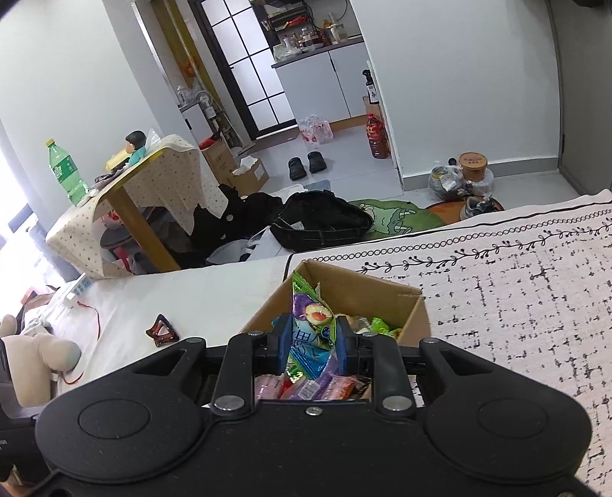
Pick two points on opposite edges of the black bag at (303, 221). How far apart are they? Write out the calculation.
Real size ≈ 40.0 cm
Endpoints: (270, 227), (364, 212)
Size in pixels = √((364 - 270)² + (227 - 212)²) = 95 px
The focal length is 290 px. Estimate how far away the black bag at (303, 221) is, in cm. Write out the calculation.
Depth = focal length · real size / size in pixels = 290 · 40.0 / 95 = 122.1 cm
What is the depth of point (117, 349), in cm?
49.4
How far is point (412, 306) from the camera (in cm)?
27.9
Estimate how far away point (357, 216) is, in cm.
118.5
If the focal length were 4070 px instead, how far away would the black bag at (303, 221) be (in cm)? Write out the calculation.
Depth = focal length · real size / size in pixels = 4070 · 40.0 / 95 = 1713.7 cm
